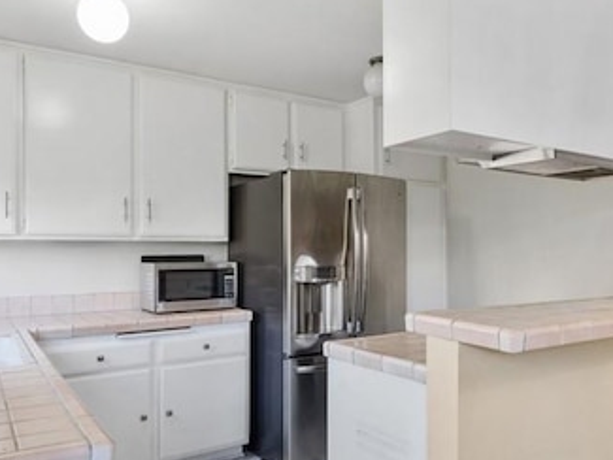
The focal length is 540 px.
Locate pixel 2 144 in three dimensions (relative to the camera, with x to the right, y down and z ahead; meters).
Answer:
(-1.56, -0.42, 2.90)

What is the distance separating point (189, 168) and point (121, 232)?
58 centimetres

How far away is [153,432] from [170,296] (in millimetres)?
770

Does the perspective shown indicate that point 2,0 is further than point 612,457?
Yes

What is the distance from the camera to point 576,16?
2080 mm

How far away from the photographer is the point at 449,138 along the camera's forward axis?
1857mm

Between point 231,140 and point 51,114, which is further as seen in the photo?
point 231,140

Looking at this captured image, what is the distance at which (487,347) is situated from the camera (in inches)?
57.6

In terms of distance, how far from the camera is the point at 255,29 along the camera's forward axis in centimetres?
282

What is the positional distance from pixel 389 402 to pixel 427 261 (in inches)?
90.0

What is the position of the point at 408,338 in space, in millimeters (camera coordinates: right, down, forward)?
(425, 456, 2209)

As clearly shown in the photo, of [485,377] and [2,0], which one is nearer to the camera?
[485,377]

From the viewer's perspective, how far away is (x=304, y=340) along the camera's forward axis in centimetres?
309

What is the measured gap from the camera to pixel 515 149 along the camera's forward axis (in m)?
2.01

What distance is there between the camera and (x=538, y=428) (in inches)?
65.8

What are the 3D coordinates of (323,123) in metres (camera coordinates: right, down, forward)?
(0.13, -0.74, 3.98)

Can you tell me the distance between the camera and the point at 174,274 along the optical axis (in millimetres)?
3208

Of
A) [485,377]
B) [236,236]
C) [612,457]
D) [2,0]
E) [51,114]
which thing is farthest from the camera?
[236,236]

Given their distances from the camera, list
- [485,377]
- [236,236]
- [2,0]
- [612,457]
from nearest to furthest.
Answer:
1. [485,377]
2. [612,457]
3. [2,0]
4. [236,236]

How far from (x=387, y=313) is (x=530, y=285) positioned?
109 cm

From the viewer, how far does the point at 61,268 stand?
3.29 meters

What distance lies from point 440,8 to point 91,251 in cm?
253

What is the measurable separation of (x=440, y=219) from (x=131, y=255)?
2222 millimetres
